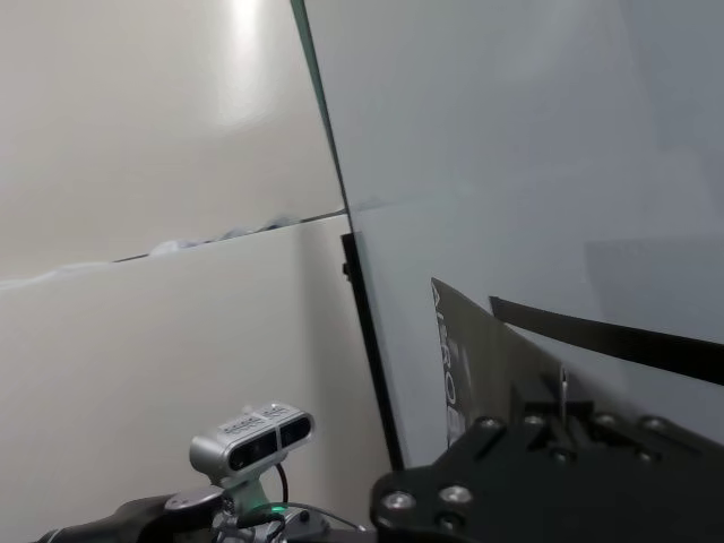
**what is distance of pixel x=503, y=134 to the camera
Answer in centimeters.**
Approximately 35.9 cm.

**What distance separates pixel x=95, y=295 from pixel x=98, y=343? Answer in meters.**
Estimated: 0.077 m.

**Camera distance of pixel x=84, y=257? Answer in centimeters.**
122.1 cm from the camera.

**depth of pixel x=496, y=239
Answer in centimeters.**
Estimated at 39.9 cm.

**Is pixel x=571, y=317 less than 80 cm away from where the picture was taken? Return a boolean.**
True

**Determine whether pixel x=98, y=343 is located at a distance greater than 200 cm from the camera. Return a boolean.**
False

